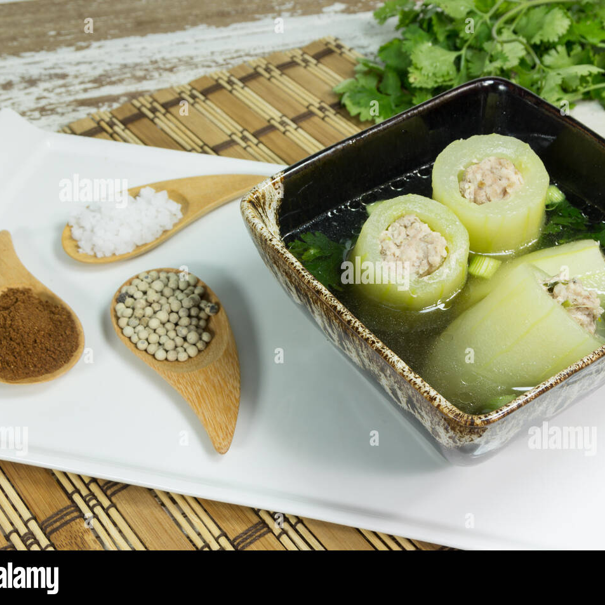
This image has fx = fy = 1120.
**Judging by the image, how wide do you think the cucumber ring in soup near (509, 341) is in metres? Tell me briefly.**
Around 0.034m across.

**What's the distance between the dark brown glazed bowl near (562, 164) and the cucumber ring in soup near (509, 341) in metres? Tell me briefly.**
About 0.095m apart.

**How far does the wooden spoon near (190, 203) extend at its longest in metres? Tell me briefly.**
Roughly 0.091m.

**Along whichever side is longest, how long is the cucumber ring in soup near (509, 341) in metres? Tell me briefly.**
Roughly 0.062m at its longest.

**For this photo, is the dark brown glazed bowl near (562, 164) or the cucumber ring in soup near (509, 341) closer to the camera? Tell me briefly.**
The cucumber ring in soup is in front.

